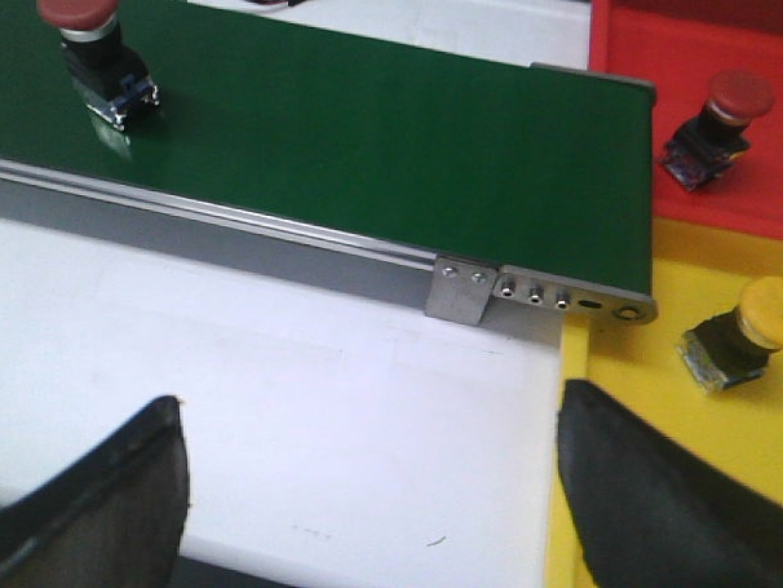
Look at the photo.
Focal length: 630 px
### If this photo were flipped upside down, would the yellow button @ column 761, row 297 appear below the red button @ column 78, row 0?
No

### Would the claim 'the red button @ column 78, row 0 sits to the left of the yellow button @ column 761, row 297 from the camera's view' be a mistake?
No

### Should I tell a person facing the camera to turn to their left from the red button @ column 78, row 0 to find the yellow button @ column 761, row 297?
Yes

### Bucketing x into two bins where bin 0 is the right half, which does the part of the yellow tray @ column 733, row 427 fall in, column 1 or column 0?
Column 0

